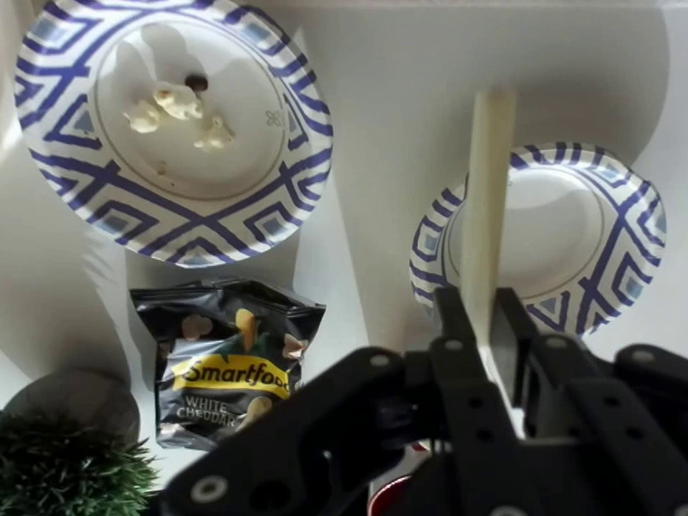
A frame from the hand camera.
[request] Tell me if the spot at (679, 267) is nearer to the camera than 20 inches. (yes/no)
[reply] yes
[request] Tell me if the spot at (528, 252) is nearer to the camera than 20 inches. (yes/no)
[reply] yes
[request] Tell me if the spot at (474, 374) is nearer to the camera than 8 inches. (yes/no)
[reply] yes
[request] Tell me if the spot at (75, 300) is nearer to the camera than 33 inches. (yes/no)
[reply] yes
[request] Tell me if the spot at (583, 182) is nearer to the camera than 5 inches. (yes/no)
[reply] no
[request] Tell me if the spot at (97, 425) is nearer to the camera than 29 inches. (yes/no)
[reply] yes
